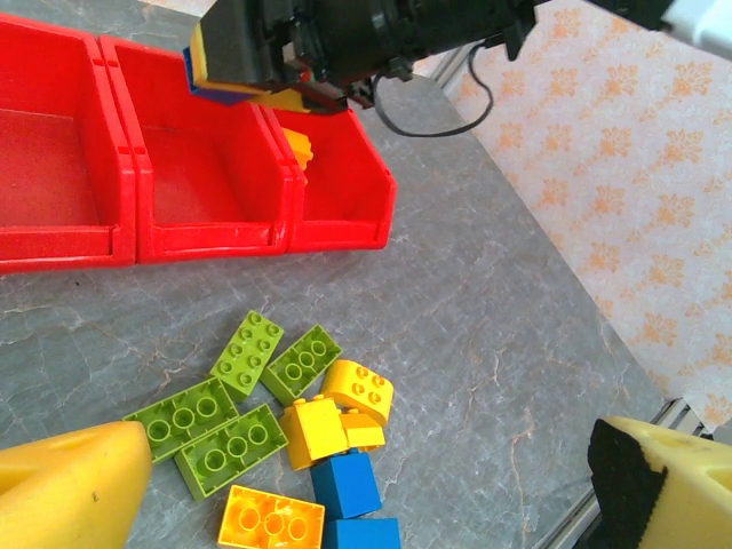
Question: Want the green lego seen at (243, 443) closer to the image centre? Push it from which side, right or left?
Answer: left

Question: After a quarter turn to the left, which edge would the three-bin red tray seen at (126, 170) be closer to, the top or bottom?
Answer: bottom

